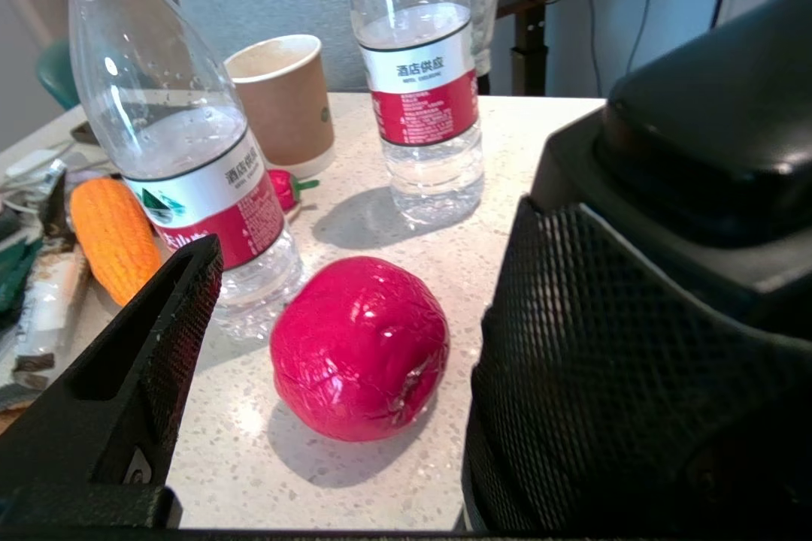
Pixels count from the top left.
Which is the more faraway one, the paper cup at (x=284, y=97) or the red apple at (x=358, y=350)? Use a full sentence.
Comparing how far the paper cup at (x=284, y=97) and the red apple at (x=358, y=350) are from the camera, the farther is the paper cup.
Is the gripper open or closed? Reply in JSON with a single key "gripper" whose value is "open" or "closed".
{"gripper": "open"}
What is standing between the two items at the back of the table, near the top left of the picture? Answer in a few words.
A brown paper cup
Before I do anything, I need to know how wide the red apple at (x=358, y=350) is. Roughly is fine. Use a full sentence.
The true width of the red apple at (x=358, y=350) is 72 mm.
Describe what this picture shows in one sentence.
A black gripper with its jaws apart is over a pale speckled table holding a shiny, round pinkish-red object, with two water bottles, a paper cup and an orange corn-shaped object nearby.
